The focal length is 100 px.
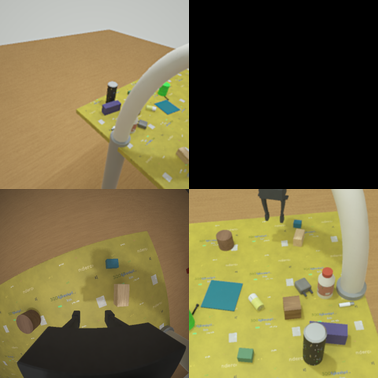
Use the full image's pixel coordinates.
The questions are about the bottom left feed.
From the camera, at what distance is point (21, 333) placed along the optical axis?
0.240m

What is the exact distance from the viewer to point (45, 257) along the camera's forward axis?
1.086 meters

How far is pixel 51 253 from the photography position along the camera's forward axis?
109.1cm

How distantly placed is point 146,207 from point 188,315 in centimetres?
213.3

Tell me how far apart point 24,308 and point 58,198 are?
1617mm

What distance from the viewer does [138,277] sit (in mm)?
266

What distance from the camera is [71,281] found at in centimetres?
25.1

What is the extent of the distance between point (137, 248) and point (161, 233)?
1.505 m

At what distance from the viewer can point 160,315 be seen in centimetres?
27.7

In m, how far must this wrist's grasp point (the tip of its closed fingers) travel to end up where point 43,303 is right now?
0.164

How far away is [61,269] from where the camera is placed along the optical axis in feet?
0.814

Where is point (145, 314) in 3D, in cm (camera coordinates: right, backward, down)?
(15.8, -27.1, 9.3)

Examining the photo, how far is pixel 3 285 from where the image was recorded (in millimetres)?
232

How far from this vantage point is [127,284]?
227mm

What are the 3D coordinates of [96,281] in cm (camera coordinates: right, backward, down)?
(0.6, -25.6, -0.4)

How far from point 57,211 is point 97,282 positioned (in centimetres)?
138.8

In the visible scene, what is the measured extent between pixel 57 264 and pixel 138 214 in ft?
5.140

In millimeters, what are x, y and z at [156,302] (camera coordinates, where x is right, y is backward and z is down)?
(196, -274, 59)

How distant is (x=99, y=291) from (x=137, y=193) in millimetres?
2009
